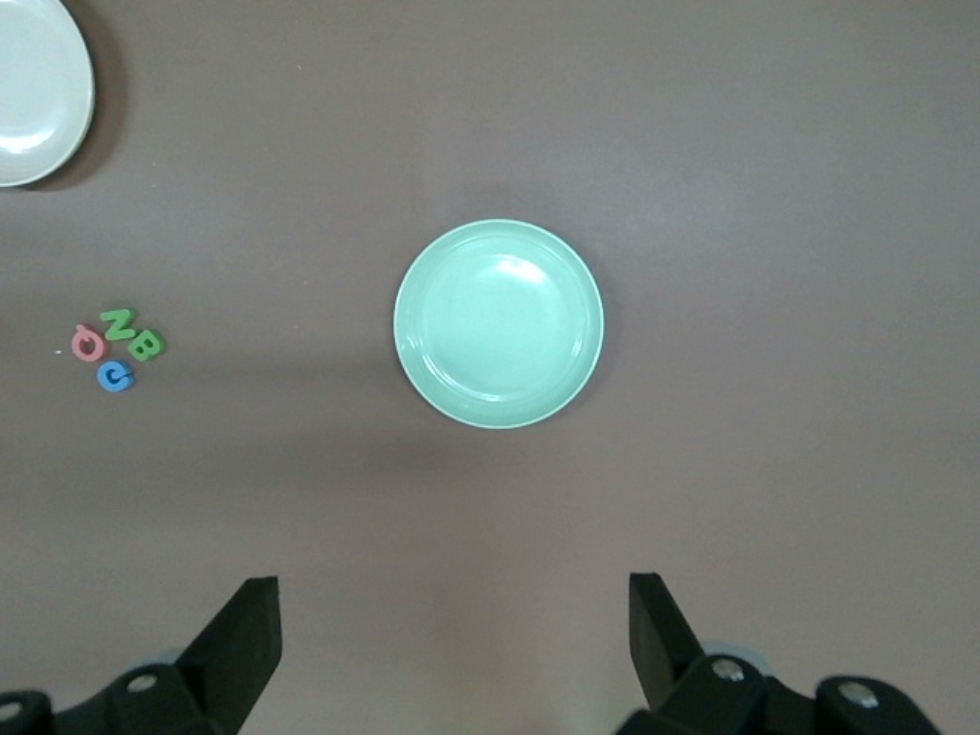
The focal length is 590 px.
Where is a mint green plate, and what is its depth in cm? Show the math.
Pixel: (498, 307)
Endpoints: (394, 323), (602, 323)
Size in pixels = 602 - 394 = 208 px
Physical size ~ 19.8 cm
Depth = focal length * physical size / size in pixels = 590 * 19.8 / 208 = 56.2 cm
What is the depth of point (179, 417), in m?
0.613
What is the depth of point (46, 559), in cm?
64.5
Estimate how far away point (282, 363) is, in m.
0.599
